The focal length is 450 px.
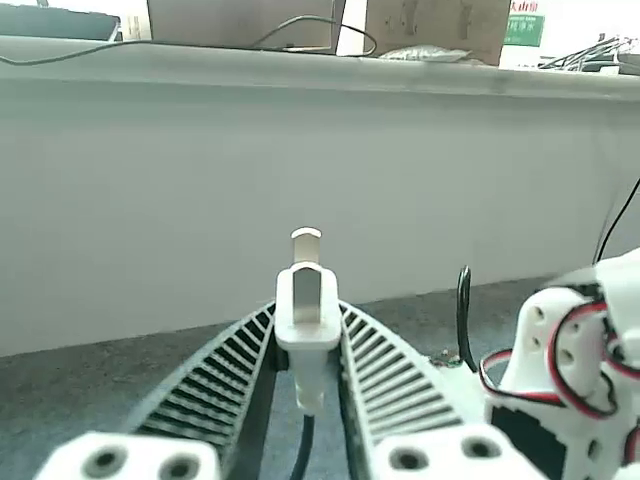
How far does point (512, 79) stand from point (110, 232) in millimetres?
435

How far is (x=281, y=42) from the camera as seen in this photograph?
620mm

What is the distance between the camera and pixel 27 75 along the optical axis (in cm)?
33.1

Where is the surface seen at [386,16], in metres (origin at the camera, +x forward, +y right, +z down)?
(0.648, 0.095, -0.318)

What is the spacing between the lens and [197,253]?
446 millimetres

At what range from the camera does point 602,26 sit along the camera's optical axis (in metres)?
1.234

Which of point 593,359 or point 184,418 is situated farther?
point 593,359

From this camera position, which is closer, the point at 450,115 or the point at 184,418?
the point at 184,418

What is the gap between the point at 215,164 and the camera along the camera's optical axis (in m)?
0.422

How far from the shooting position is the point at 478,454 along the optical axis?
74 mm

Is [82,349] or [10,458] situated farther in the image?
[82,349]

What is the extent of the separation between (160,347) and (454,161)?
368 mm

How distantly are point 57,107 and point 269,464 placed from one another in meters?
0.313

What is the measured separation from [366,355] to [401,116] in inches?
15.95

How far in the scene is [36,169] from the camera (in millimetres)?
370

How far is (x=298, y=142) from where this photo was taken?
442 mm

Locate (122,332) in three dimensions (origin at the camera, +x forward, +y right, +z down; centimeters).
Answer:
(44.5, -19.4, 9.1)
